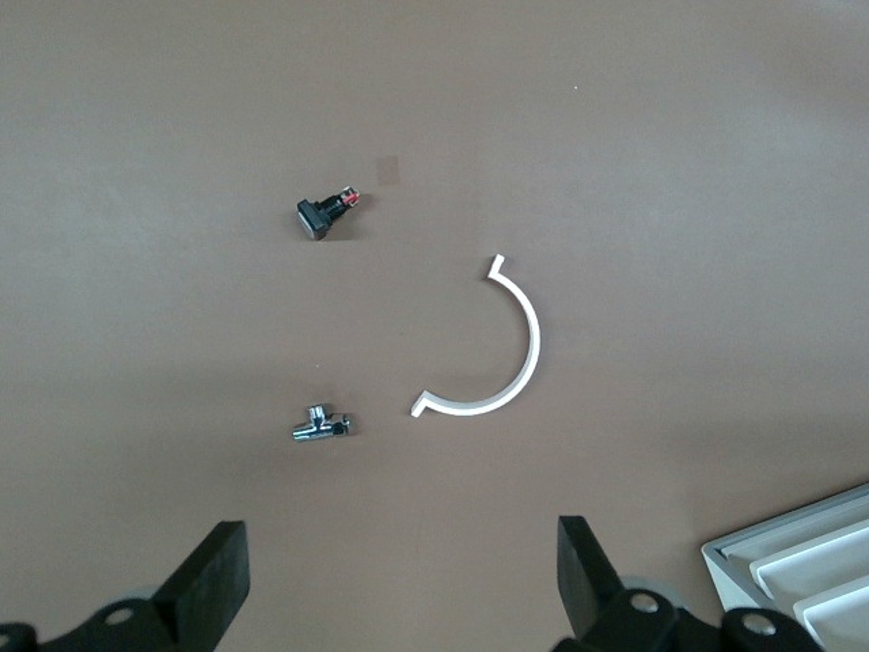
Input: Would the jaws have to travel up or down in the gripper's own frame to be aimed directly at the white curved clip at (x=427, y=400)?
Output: Down.
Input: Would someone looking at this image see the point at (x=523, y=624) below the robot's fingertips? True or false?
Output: True.
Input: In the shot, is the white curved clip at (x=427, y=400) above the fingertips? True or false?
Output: True.
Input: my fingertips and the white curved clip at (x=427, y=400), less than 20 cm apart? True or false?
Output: False.
